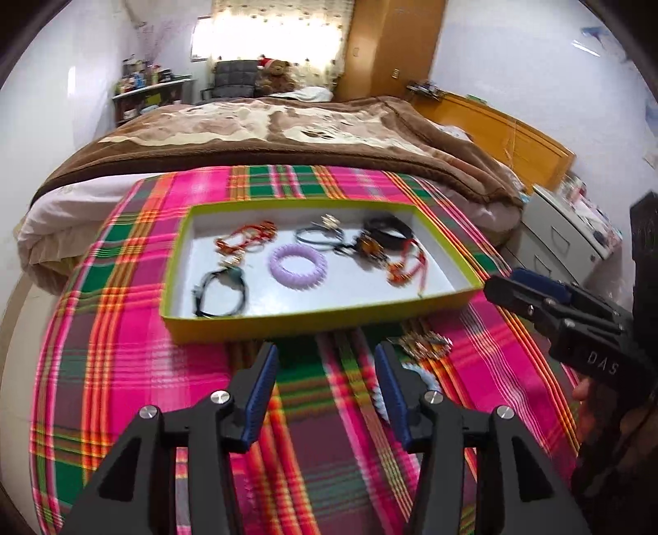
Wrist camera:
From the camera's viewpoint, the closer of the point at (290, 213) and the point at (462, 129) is the point at (290, 213).
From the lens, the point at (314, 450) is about 131 mm away.
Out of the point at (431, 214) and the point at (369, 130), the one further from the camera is the point at (369, 130).
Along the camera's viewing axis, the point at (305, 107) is 1362 mm out.
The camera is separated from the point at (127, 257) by 209 mm.
